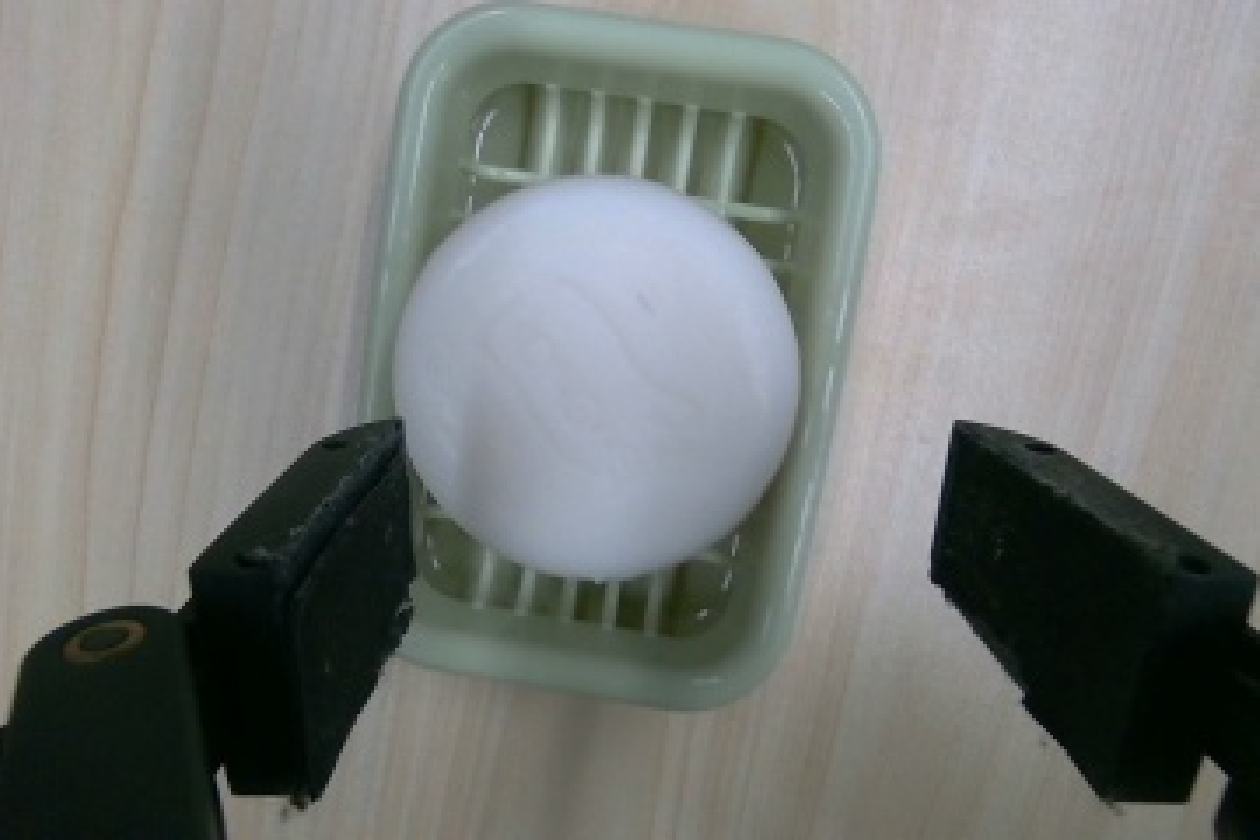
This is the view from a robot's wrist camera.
What width must the gripper clear to close on the soap? Report lengths in cm.

Measured across, the soap comes to 6.3 cm.

I want to know how far the dish at (838, 225) is from the soap at (596, 372). Report lengths in cm.

distance from the dish to the soap is roughly 5.2 cm

What's the z-distance of the soap from the camera? Report lengths in cm.

The picture puts the soap at a depth of 11.5 cm.

